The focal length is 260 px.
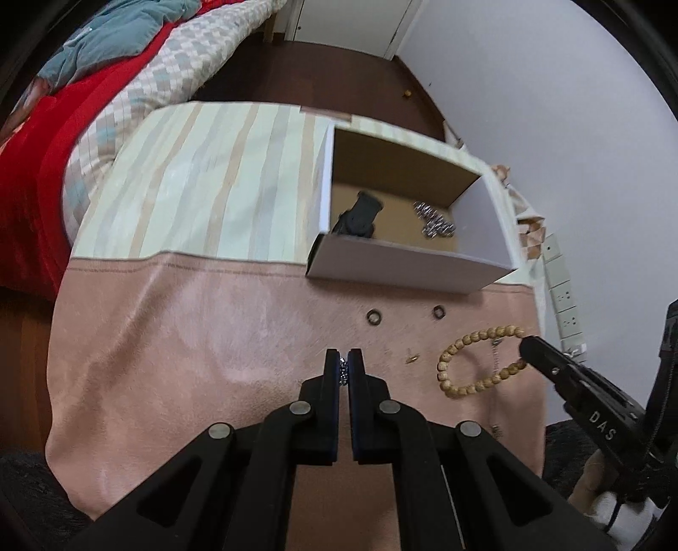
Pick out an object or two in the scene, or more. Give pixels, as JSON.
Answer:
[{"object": "silver chain bracelet", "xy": [343, 373]}]

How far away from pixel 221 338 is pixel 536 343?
0.235m

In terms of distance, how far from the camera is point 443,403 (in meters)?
0.209

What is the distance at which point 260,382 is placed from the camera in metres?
0.176

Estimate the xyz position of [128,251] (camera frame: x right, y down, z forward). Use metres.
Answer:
(-0.190, -0.033, 0.173)

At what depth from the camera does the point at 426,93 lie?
4.180 ft

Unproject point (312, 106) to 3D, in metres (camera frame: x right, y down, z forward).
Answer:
(-0.137, -0.855, 0.999)

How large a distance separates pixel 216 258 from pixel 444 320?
0.216 m

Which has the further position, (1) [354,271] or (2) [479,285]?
(2) [479,285]

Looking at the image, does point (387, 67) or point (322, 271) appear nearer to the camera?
point (322, 271)

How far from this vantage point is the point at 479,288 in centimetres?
23.9

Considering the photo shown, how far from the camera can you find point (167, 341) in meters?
0.162

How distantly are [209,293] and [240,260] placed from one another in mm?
37

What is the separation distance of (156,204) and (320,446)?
0.249 metres

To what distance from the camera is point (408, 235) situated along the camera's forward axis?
261 mm

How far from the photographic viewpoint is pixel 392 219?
0.262 m

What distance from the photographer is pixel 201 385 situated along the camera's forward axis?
0.161 metres

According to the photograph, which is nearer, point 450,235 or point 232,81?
point 450,235
